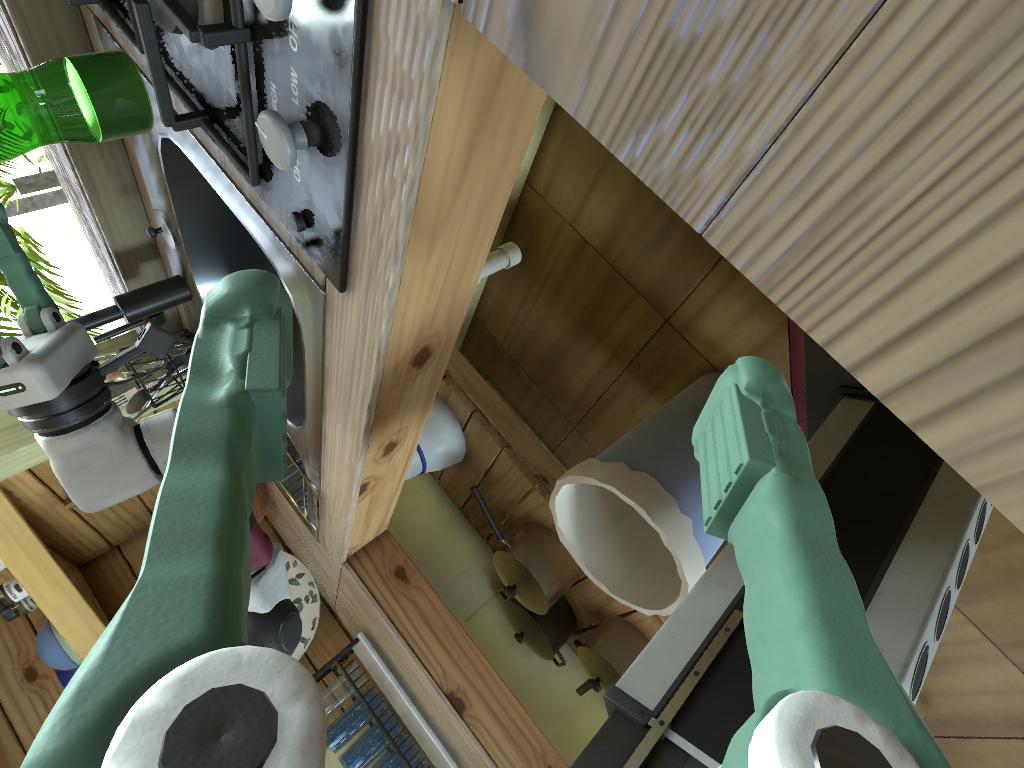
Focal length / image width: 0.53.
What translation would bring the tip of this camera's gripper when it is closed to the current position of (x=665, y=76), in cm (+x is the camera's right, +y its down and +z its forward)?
(5.5, -10.4, 5.9)

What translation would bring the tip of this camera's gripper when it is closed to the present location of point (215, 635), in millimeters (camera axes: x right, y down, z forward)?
(-31, 32, -77)

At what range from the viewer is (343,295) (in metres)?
0.483

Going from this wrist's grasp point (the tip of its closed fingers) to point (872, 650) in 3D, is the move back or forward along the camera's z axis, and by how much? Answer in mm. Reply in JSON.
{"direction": "back", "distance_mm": 60}

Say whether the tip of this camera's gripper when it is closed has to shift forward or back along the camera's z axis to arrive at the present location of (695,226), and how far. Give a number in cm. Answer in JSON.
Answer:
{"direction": "forward", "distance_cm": 7.8}

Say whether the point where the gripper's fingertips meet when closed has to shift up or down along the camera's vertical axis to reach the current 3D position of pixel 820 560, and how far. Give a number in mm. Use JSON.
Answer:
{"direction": "down", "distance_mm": 33}

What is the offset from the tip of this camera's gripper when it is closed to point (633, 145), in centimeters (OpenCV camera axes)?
(4.8, -8.9, 8.0)

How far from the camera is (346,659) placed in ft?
4.693

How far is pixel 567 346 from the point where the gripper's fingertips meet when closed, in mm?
1569

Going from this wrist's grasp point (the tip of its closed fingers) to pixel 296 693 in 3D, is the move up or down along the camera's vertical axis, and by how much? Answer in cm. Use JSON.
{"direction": "down", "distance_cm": 3.5}

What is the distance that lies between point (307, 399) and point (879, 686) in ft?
2.329

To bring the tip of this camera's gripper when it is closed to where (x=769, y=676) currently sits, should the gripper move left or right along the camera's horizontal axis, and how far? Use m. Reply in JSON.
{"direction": "right", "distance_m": 0.038}

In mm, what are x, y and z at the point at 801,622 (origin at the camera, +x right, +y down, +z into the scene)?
(41, 34, 79)

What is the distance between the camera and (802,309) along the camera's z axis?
19.9cm

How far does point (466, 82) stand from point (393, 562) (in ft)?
3.358

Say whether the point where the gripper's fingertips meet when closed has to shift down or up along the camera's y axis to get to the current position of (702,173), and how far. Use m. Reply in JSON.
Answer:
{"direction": "up", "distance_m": 0.072}

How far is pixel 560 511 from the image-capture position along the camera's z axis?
1.196m

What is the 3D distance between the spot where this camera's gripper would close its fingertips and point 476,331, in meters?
1.894

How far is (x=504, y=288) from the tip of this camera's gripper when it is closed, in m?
1.672

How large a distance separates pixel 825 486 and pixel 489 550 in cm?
124.3
